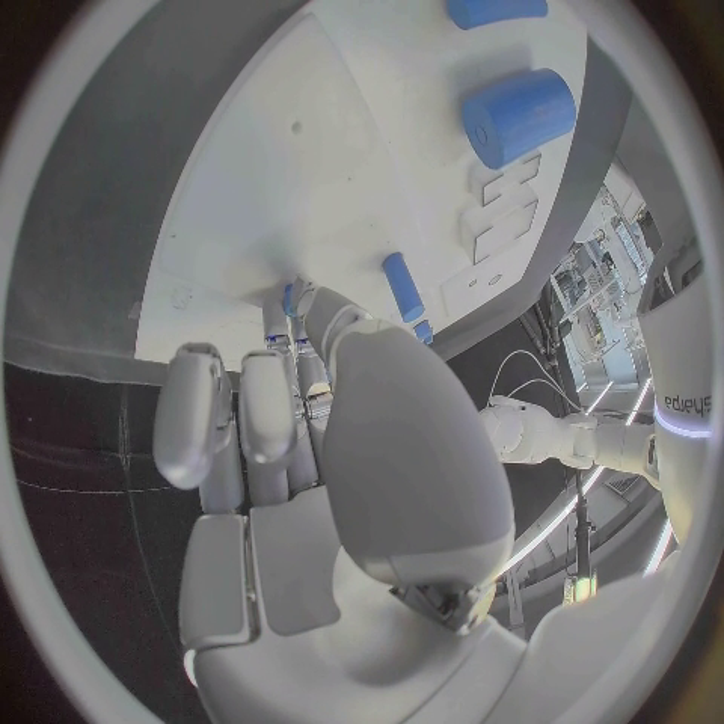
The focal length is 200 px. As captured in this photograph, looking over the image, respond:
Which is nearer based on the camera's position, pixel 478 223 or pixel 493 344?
pixel 478 223

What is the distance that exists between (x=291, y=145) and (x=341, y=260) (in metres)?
0.077

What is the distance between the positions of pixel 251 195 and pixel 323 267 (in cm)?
6.8

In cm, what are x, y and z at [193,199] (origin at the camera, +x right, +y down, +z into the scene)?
(-7.6, -6.1, 6.6)

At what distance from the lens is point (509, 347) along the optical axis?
2.093ft

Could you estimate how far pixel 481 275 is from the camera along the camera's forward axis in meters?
0.216

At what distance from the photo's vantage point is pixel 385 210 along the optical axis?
0.115 meters

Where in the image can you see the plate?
(288, 300)

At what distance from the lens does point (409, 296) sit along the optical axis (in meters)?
0.128

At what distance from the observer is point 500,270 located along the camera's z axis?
0.227 meters

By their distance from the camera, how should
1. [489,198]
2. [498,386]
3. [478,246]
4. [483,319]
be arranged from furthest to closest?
1. [498,386]
2. [483,319]
3. [478,246]
4. [489,198]

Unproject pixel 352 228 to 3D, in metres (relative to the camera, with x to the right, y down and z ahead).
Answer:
(-0.002, -0.069, 0.120)

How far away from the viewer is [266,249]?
0.362 feet

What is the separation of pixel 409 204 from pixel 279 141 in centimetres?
8.5

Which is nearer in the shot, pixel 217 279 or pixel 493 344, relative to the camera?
pixel 217 279

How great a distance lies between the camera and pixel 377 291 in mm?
191

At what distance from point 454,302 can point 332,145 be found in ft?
0.802

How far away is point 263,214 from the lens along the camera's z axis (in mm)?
91
